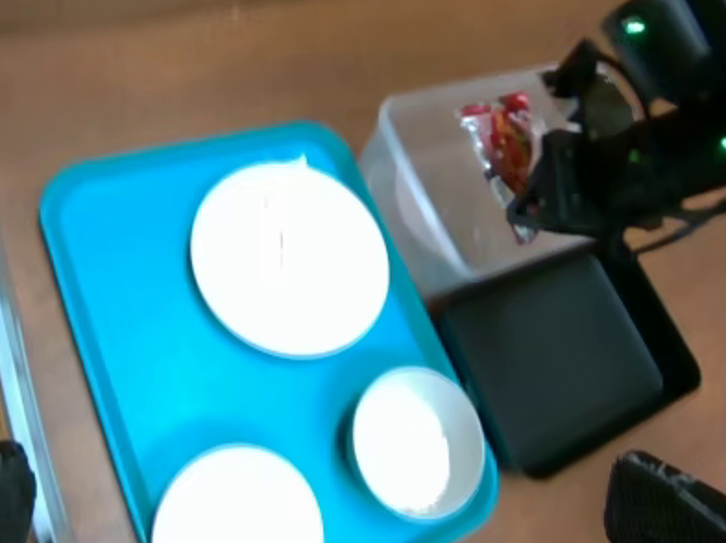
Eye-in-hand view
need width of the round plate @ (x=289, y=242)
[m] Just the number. 0.188
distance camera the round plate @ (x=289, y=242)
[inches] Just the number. 22.1
